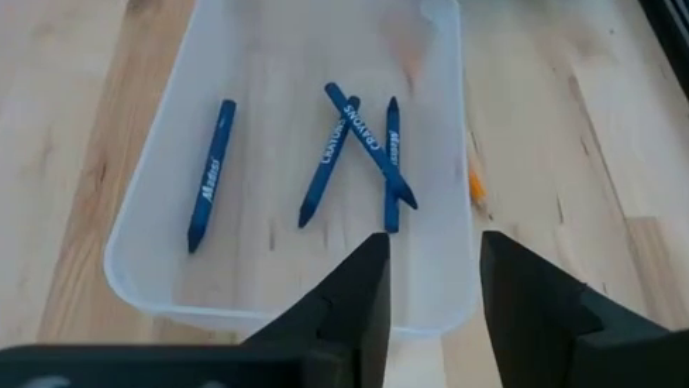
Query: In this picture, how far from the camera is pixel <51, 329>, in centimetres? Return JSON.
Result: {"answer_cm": 20.3}
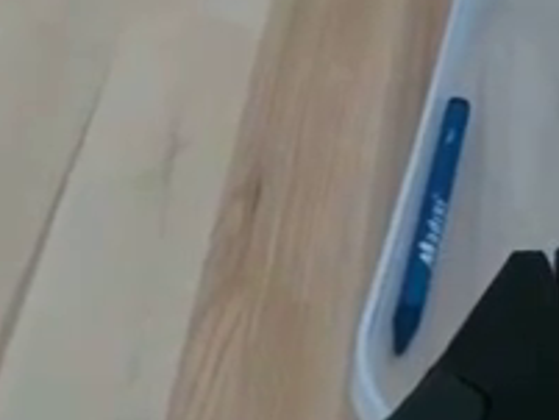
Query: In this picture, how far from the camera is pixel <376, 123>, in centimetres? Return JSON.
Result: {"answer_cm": 29.1}
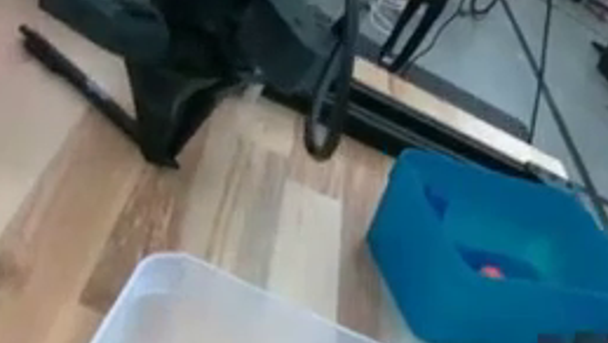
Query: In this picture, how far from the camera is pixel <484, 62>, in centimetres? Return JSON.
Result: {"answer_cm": 382.2}
